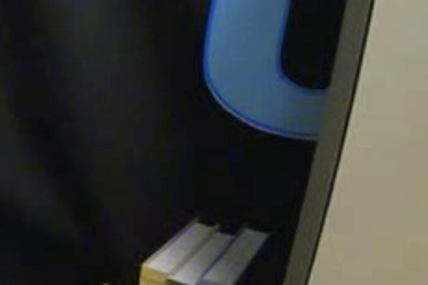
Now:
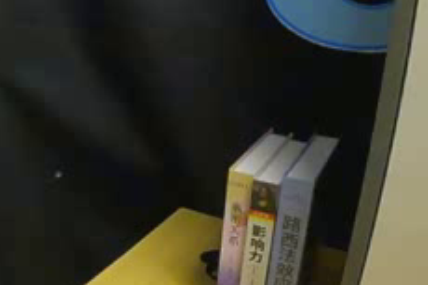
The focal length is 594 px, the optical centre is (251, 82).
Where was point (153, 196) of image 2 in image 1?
[76, 270]
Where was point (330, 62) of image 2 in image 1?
[262, 152]
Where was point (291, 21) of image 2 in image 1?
[228, 100]
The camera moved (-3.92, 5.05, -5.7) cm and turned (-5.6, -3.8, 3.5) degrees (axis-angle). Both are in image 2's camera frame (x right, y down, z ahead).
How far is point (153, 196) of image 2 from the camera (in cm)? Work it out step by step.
Match in image 1: (76, 270)
Lens distortion: too large to triangulate
Depth ≈ 108.9 cm
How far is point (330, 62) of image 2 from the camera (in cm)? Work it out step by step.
Match in image 1: (262, 152)
Lens distortion: too large to triangulate
Depth ≈ 92.9 cm
